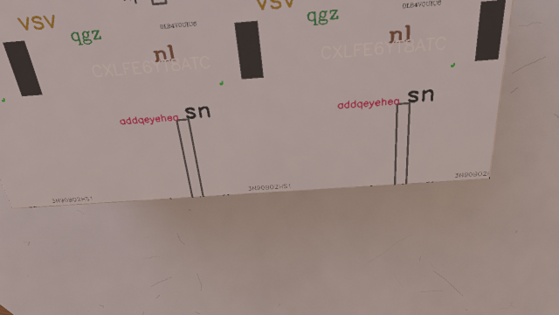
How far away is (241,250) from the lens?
24.9cm

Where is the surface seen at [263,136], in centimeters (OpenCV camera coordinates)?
(-0.5, -0.6, 14.8)

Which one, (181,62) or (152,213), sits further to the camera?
(152,213)

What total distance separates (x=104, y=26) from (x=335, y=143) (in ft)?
0.251

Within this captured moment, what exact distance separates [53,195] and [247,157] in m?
0.068

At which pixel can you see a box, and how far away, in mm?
(244, 96), 142 mm

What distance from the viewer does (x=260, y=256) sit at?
0.251 meters

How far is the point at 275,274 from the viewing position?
0.256 metres

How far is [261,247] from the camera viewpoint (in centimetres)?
24.8

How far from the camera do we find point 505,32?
0.132 meters

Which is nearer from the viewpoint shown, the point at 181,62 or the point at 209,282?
the point at 181,62

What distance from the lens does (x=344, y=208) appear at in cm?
23.5

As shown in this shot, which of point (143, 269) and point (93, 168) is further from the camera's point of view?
point (143, 269)

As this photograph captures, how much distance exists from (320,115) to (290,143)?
0.044 feet

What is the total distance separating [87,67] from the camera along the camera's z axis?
0.139 metres

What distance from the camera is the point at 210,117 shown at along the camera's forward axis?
0.146 m

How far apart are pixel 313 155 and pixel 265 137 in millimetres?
16

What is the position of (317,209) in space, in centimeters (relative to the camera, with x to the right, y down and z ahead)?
(1.9, 2.6, 23.6)
